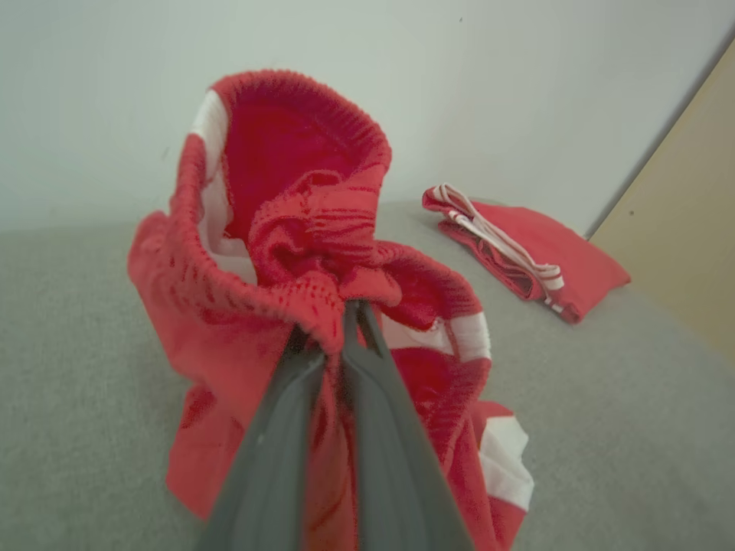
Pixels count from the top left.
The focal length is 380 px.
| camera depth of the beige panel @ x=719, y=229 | 94 centimetres |
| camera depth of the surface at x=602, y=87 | 80 centimetres |
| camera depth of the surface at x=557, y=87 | 72 centimetres |
